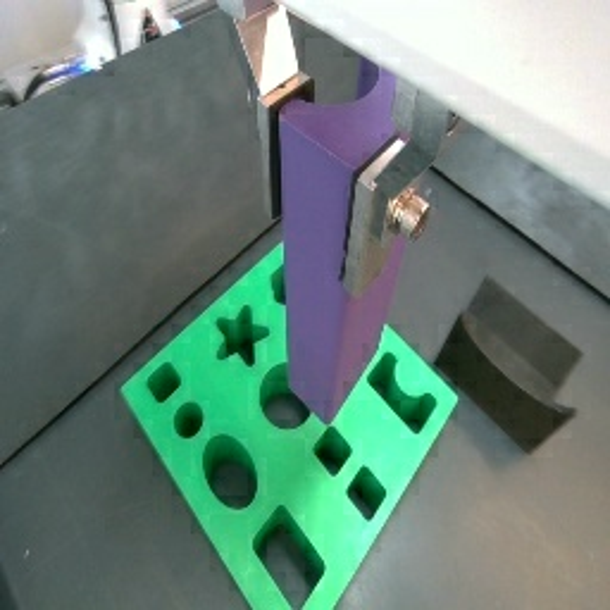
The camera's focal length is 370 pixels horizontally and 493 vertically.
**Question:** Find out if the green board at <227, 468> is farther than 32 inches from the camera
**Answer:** No

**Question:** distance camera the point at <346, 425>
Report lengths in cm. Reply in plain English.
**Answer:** Along the camera's viewing axis, the point at <346, 425> is 34.3 centimeters out.

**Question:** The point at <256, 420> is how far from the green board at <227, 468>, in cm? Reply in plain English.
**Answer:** The distance from the green board at <227, 468> to the point at <256, 420> is 5.7 centimeters.

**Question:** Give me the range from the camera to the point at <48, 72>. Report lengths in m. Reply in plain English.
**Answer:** The camera sees the point at <48, 72> at a depth of 0.550 meters.

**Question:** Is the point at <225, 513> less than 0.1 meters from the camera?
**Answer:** No

